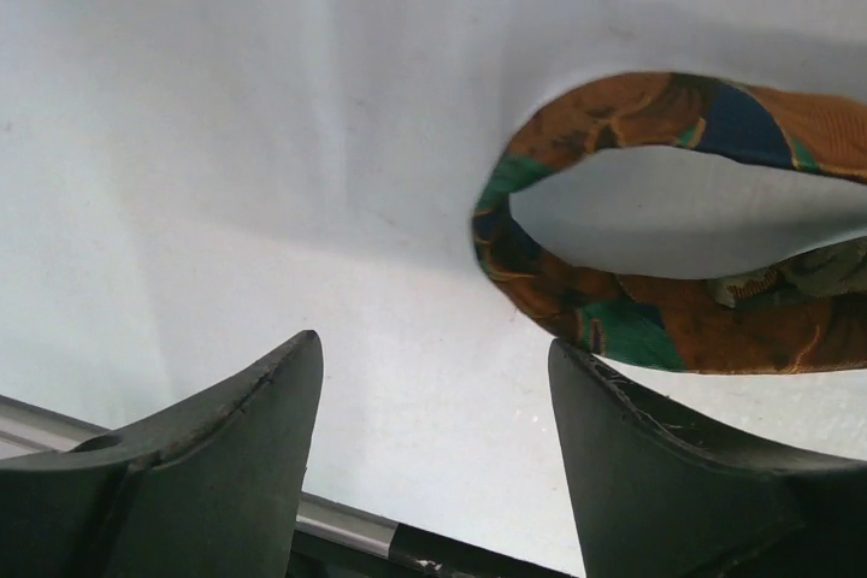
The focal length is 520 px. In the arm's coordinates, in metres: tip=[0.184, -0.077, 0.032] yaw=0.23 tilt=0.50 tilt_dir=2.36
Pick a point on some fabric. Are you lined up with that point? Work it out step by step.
Fabric: pixel (837, 310)
Where the gripper would land: (453, 307)
Offset right in the picture ≈ 0.096 m
Offset up in the picture ≈ 0.026 m
Picture right, in the arm's axes = (cos(yaw), sin(yaw)) = (cos(0.23), sin(0.23)) = (0.974, 0.228)
Picture up, in the arm's axes = (-sin(yaw), cos(yaw)) = (-0.228, 0.974)
Move = offset right * picture right + offset up * picture up = 0.096 * (0.974, 0.228) + 0.026 * (-0.228, 0.974) = (0.088, 0.047) m
New position = tip + move = (0.184, -0.077) + (0.088, 0.047) = (0.272, -0.030) m
Length of the move = sqrt(0.088^2 + 0.047^2) = 0.100 m
Lined up (within 0.02 m)? 0.100 >= 0.02, so no
